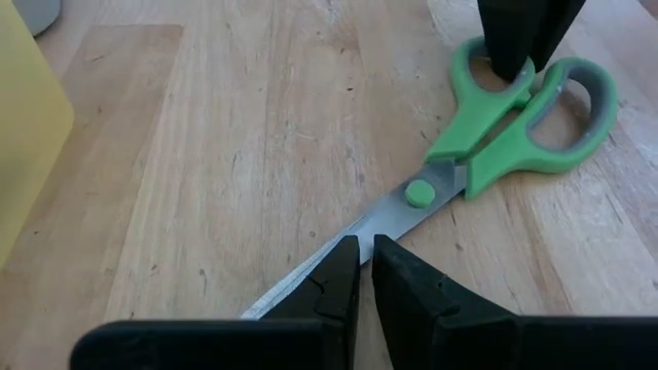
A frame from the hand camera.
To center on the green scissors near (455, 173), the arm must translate right.
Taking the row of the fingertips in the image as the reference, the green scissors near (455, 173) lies above it.
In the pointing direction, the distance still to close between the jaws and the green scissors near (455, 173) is 1.5 cm.
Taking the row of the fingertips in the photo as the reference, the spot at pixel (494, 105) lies above it.
